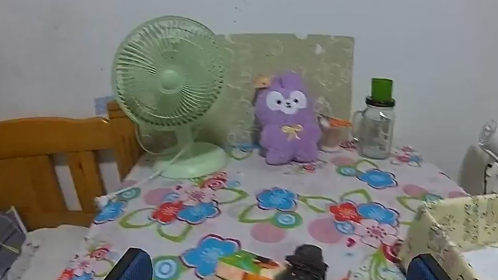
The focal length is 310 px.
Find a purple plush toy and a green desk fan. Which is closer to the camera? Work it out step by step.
Purple plush toy: pixel (283, 106), depth ≈ 68.3 cm
Green desk fan: pixel (170, 63), depth ≈ 49.3 cm
Depths: 49.3 < 68.3
Answer: green desk fan
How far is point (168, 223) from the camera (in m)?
0.469
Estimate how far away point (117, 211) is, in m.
0.490
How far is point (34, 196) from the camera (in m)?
0.735
